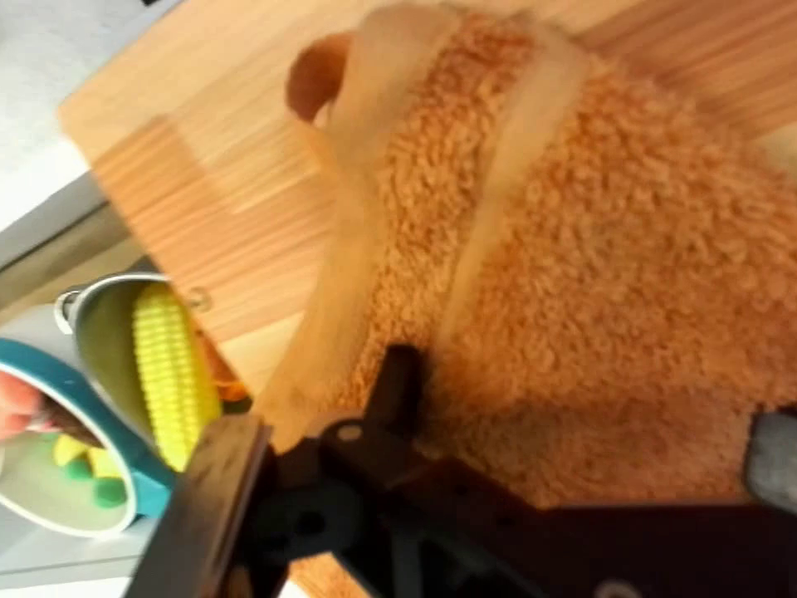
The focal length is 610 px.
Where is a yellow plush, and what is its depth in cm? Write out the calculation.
Location: (169, 366)
Endpoints: (140, 384), (209, 366)
Apparent size = sqrt((209 - 140)^2 + (384 - 366)^2) = 71 px
Actual size: about 3.2 cm
Depth = focal length * actual size / apparent size = 610 * 3.2 / 71 = 27.5 cm
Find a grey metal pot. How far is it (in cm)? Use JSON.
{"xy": [105, 332], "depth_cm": 27.9}
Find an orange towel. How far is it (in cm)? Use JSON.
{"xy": [616, 274], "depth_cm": 12.0}
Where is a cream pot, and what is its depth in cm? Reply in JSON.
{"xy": [47, 492], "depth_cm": 35.5}
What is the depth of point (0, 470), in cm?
34.9
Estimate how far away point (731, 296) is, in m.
0.11
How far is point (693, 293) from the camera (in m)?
0.12
